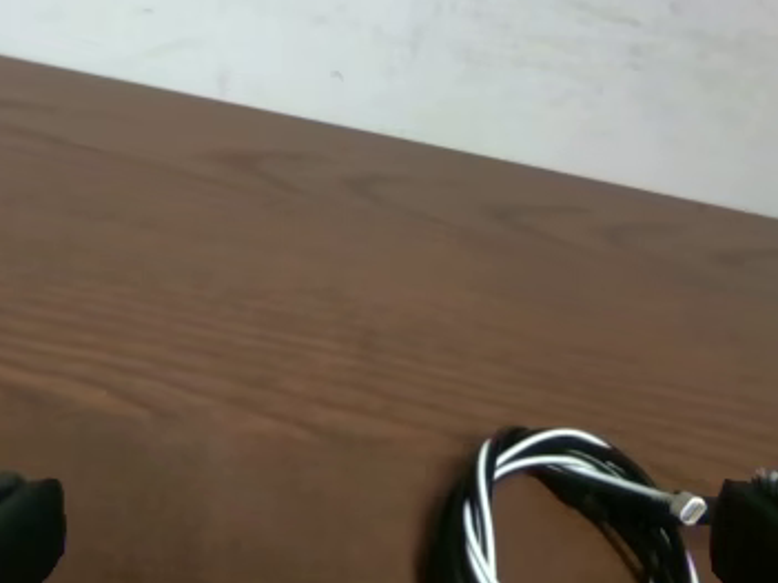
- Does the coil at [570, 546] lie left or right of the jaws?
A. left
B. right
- B
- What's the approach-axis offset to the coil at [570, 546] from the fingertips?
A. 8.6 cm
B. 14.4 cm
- B
